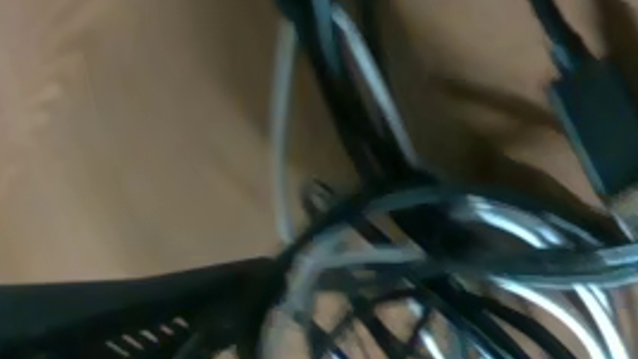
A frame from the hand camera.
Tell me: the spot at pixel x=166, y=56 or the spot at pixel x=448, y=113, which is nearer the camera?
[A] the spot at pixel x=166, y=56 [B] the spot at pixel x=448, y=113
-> [B]
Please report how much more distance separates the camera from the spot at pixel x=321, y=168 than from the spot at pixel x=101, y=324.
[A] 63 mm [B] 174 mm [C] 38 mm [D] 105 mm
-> [A]
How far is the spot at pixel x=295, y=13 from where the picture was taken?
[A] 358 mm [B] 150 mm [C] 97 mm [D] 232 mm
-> [D]
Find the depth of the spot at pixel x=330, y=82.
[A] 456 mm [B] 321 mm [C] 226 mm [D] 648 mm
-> [C]
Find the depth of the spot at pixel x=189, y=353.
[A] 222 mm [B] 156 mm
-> [A]
